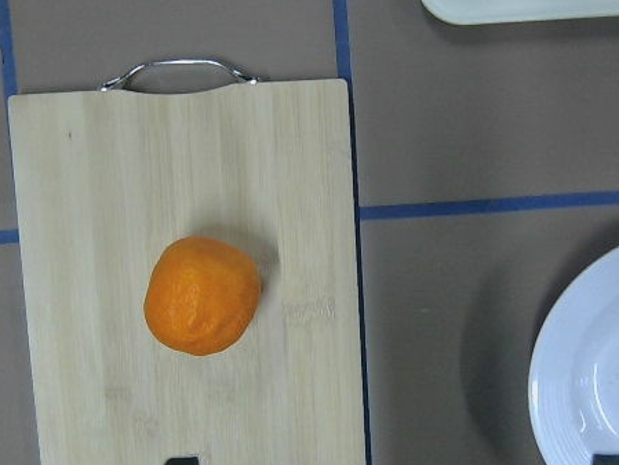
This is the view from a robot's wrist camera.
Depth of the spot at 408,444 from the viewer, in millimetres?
479 millimetres
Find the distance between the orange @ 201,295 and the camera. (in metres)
0.392 metres
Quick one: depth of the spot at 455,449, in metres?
0.478 metres
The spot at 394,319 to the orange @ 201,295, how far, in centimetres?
15.3 centimetres
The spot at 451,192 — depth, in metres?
0.460 metres
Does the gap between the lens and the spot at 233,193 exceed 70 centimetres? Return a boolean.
false
